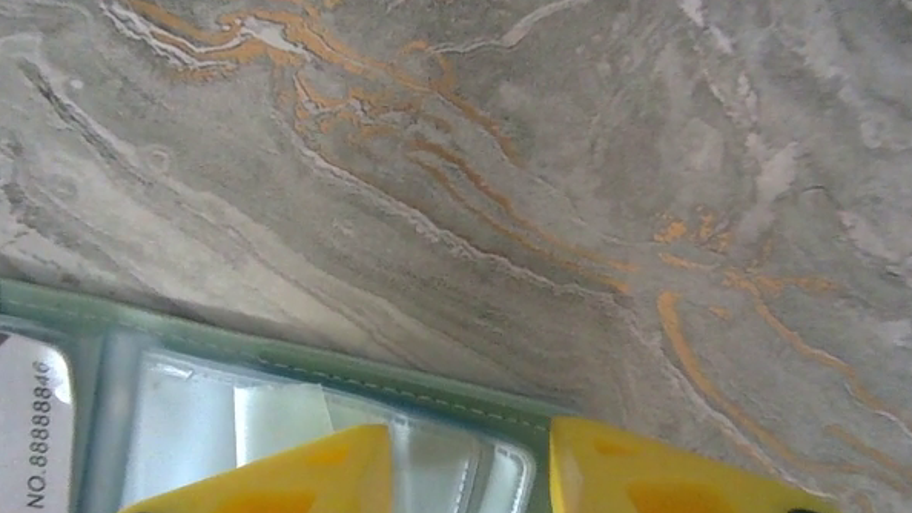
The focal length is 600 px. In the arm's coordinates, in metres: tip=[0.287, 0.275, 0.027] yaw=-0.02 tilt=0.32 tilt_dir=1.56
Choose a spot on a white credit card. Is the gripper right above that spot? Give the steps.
White credit card: at (20, 375)
Where the gripper would land: (470, 418)
Offset right in the image ≈ -0.071 m
Offset up in the image ≈ 0.013 m
Image right, in the arm's axes = (cos(yaw), sin(yaw)) = (cos(-0.02), sin(-0.02)) = (1.000, -0.020)
Image up, in the arm's axes = (-sin(yaw), cos(yaw)) = (0.020, 1.000)
Move = offset right × image right + offset up × image up = -0.071 × (1.000, -0.020) + 0.013 × (0.020, 1.000) = (-0.071, 0.014) m
Target = tip + move = (0.287, 0.275) + (-0.071, 0.014) = (0.216, 0.289) m
Distance to move = √((-0.071)² + 0.014²) = 0.072 m
Lined up (within 0.02 m)? 0.072 ≥ 0.02, so no
